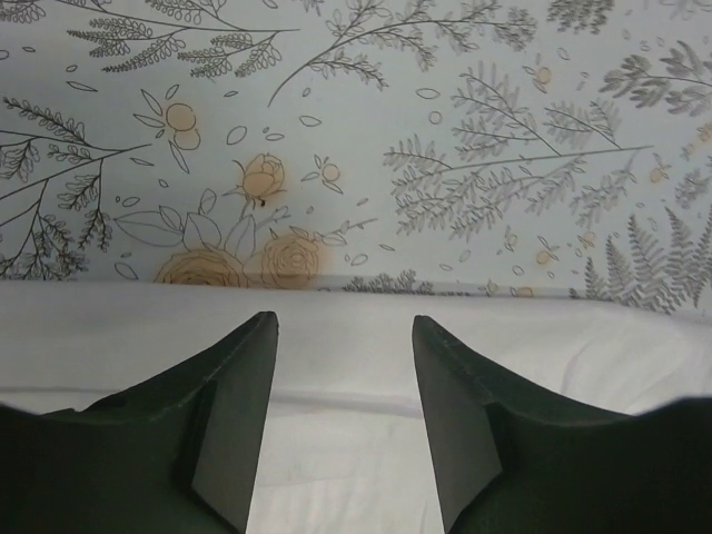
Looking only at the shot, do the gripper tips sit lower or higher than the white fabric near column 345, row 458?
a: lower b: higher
b
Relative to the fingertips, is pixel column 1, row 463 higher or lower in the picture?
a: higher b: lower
b
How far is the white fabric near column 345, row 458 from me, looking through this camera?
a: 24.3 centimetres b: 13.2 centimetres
a
